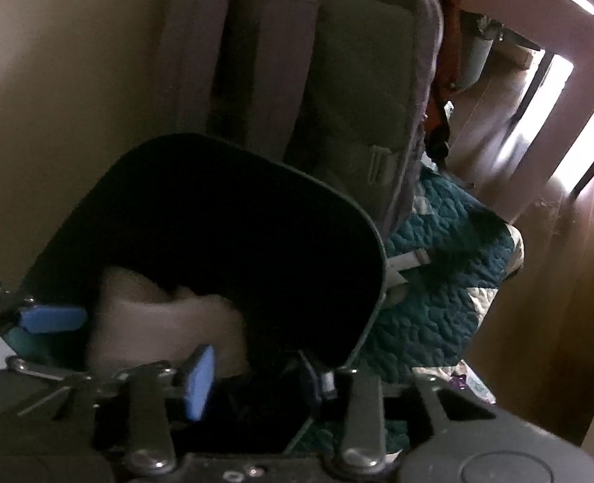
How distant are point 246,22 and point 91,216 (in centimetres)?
21.2

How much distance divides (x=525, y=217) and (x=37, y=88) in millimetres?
1219

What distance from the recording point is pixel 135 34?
0.35 meters

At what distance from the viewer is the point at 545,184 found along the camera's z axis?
507 mm

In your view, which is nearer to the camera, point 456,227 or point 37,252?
point 37,252

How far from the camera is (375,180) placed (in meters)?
0.35

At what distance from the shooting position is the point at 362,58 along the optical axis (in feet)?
0.87

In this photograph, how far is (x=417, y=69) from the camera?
263 mm

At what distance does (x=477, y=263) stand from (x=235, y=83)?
16.46 inches

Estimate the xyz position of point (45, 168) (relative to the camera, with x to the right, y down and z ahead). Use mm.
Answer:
(-297, -94, 351)

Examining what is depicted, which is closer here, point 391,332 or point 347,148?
point 347,148

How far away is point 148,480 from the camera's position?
0.05 m

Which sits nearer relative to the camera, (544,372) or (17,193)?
(17,193)

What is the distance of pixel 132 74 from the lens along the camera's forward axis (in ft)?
1.26

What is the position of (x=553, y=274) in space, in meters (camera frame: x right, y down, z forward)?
(0.789, 0.078, 0.896)

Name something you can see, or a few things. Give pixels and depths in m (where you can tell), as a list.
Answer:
- grey backpack [312, 63]: 0.280 m
- wooden floor [562, 280]
- teal quilt [432, 290]: 0.485 m
- bin [370, 251]

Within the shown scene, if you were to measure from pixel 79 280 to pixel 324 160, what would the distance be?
0.25 meters

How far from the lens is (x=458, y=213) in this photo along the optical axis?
538mm
